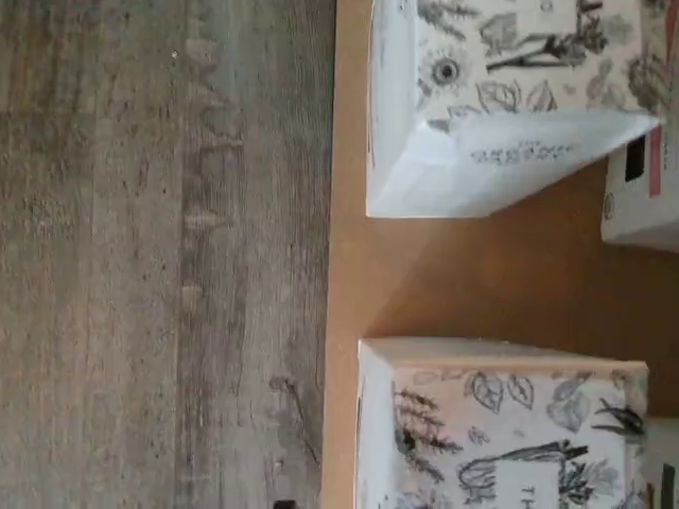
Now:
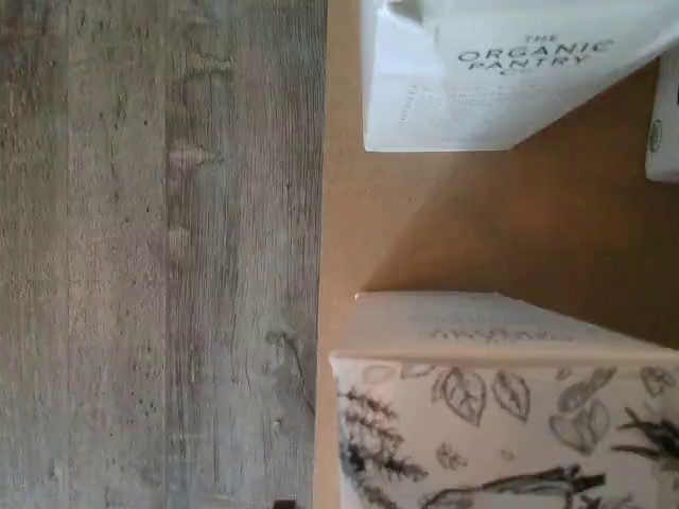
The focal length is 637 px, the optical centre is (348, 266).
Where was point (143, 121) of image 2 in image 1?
[162, 189]
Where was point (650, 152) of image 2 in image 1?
[605, 220]
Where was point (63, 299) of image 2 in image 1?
[82, 349]
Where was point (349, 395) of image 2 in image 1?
[402, 393]
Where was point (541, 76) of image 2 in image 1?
[526, 167]
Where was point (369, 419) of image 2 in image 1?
[418, 410]
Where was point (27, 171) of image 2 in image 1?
[53, 232]
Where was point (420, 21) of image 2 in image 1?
[447, 132]
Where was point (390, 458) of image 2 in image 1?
[434, 438]
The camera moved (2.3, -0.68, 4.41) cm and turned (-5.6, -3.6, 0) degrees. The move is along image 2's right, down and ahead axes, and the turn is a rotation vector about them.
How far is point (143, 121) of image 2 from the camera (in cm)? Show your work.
In image 1: (162, 189)
Lens distortion: small
With the camera's turn undone = (162, 189) rotated by (5.6, 3.6, 0) degrees = (202, 127)
Parallax in x = 202 - 143 = 59 px
Pixels from centre = 202 - 348 = -146 px
Depth = (focal length * move right - pixels from centre * move ahead) / parallax = (637 * 2.3 - (-146) * 4.41) / 59 = (1465.1 - (-643.86)) / 59 = 2108.96 / 59 = 35.7 cm
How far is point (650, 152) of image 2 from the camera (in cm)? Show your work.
In image 1: (605, 220)
Lens distortion: small
With the camera's turn undone = (605, 220) rotated by (5.6, 3.6, 0) degrees = (656, 155)
Parallax in x = 656 - 650 = 6 px, too small to triangulate
Estimated depth ≈ 28.3 cm
